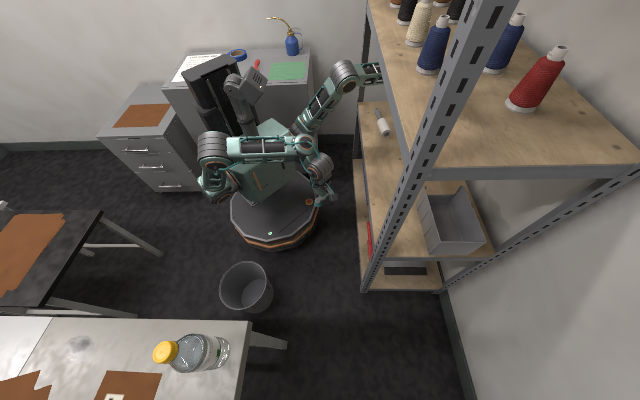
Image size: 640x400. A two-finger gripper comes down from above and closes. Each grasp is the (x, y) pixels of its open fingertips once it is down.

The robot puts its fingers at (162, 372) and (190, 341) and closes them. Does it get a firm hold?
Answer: Yes

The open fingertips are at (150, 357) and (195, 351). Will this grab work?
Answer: Yes

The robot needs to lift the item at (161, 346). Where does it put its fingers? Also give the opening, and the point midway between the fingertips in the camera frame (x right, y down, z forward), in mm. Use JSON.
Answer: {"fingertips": [[167, 371], [178, 335]], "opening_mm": 52, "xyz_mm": [-252, 263, 395]}

